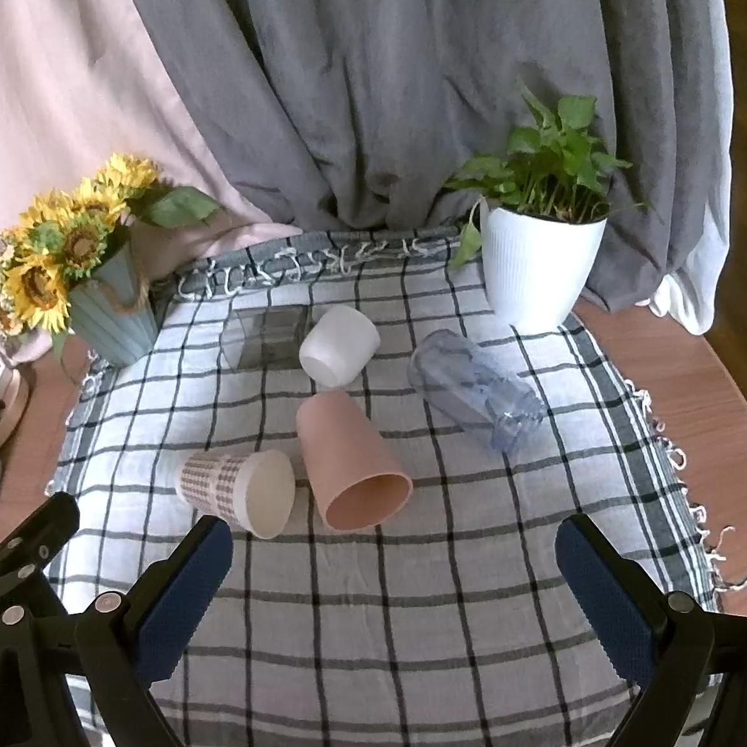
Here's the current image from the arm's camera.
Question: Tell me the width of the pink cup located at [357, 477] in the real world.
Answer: 6.6 centimeters

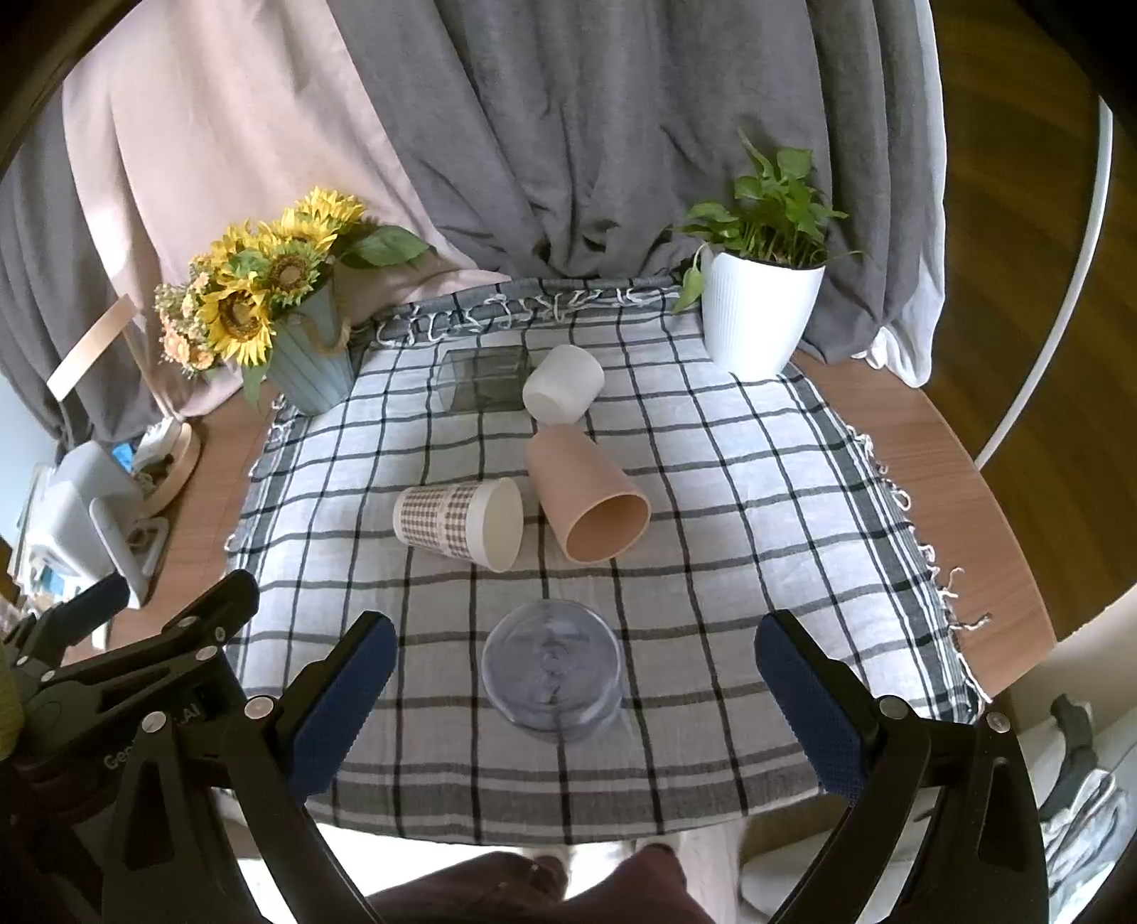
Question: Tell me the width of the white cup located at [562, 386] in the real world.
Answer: 8.5 centimeters

